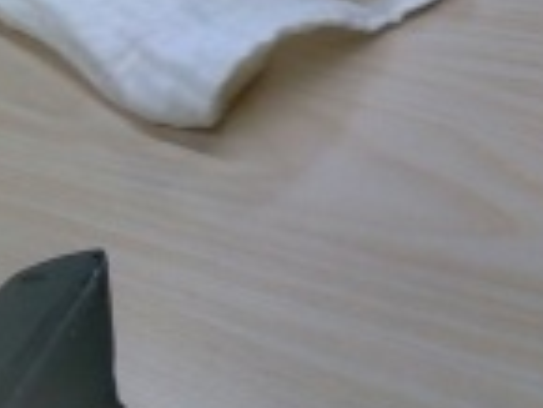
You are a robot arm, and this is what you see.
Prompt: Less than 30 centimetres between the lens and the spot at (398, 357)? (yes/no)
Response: yes

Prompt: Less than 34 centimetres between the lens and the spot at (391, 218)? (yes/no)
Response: yes

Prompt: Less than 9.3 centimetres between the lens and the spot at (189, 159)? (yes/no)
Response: no

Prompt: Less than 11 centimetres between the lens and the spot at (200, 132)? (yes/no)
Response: no

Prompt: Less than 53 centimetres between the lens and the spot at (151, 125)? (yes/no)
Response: yes

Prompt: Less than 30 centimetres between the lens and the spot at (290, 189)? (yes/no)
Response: yes

